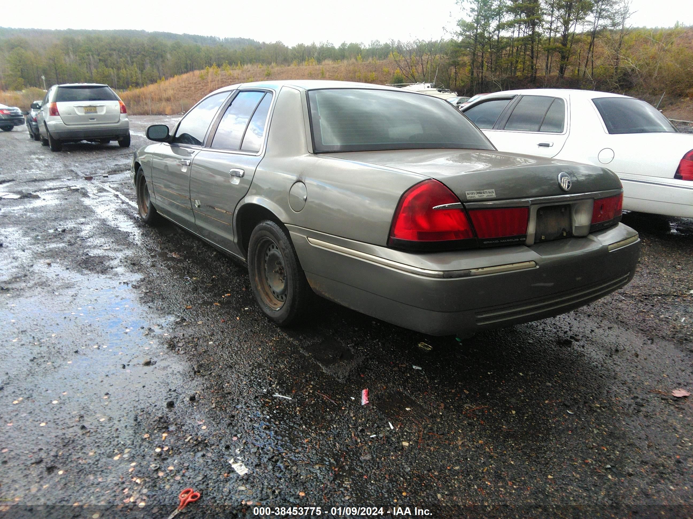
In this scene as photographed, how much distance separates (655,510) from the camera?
1.77 m

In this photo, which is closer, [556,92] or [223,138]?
[223,138]

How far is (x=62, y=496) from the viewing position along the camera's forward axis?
183cm

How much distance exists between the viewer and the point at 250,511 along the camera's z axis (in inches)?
70.1

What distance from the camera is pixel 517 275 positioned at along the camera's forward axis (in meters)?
2.30

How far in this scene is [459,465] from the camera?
6.63 ft

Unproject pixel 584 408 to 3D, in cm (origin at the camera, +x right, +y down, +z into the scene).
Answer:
(119, 74, 243)

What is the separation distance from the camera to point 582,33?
1704 inches

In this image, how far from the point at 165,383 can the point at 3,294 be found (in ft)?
6.99

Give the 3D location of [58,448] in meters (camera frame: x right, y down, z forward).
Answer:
(-1.24, 0.82, 2.11)

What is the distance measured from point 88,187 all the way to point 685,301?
848cm

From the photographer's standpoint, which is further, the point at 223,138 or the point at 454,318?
the point at 223,138

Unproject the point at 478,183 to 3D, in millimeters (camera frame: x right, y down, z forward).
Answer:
(626, -362, 2320)

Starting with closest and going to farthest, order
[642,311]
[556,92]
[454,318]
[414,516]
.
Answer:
[414,516]
[454,318]
[642,311]
[556,92]

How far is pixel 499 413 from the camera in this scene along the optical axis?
2375 mm

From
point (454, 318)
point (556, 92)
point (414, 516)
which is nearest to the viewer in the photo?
point (414, 516)

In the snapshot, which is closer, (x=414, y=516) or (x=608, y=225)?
(x=414, y=516)

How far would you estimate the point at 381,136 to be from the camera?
3.15 m

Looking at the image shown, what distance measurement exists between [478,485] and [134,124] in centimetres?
2635

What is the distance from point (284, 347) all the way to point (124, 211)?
4.60 meters

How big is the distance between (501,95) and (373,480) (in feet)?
19.1

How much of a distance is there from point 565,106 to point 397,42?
4926 cm

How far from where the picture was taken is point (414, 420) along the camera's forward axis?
232 cm
